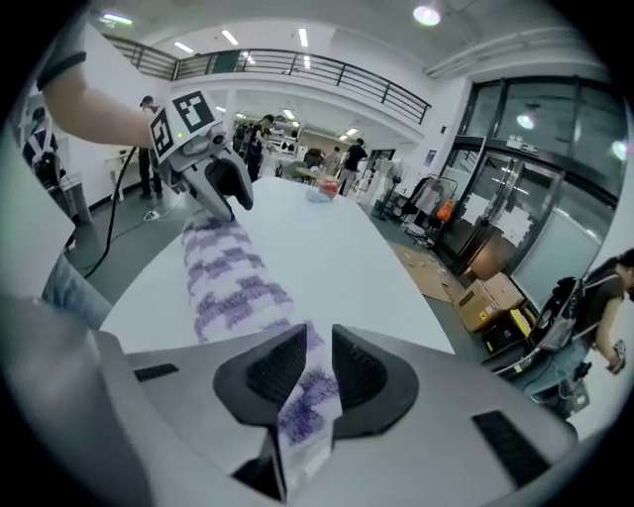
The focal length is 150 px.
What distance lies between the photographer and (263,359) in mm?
62

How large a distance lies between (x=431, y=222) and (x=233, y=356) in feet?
12.81

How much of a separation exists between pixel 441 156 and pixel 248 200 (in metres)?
4.26

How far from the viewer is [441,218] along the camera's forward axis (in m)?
2.49

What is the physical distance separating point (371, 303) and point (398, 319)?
63 millimetres

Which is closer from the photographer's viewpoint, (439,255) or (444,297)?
(444,297)

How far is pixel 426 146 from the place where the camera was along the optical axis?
2.81 m

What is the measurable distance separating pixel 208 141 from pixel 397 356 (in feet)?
1.04

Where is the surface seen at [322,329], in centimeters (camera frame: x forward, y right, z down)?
(20.7, 0.9, 11.1)

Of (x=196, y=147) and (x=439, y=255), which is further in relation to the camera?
(x=439, y=255)

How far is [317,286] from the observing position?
0.27 meters

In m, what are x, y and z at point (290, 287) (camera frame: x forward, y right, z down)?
(0.252, -0.043, 0.058)

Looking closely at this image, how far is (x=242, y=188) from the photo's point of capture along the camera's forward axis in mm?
239

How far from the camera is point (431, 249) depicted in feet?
9.91

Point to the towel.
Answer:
(232, 282)

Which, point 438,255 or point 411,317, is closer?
point 411,317

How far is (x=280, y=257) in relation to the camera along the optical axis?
305mm

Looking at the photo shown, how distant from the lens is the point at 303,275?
283 mm
